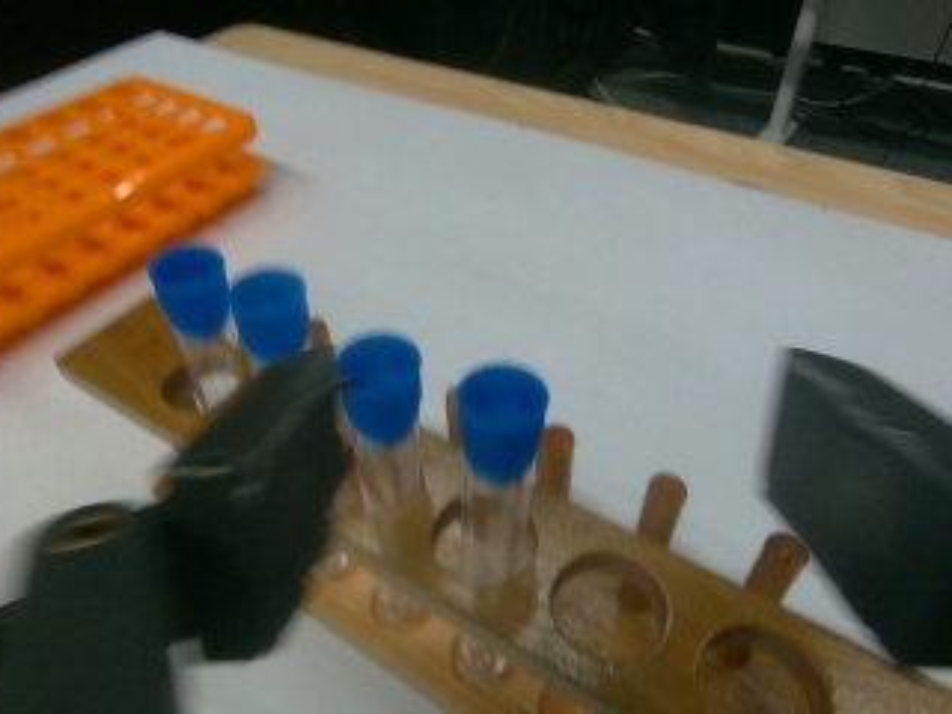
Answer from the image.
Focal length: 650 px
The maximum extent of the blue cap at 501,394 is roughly 2.1 centimeters.
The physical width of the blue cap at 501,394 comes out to 1.4 centimeters.
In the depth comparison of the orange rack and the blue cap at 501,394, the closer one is the blue cap.
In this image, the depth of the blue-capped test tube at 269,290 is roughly 14.0 centimeters.
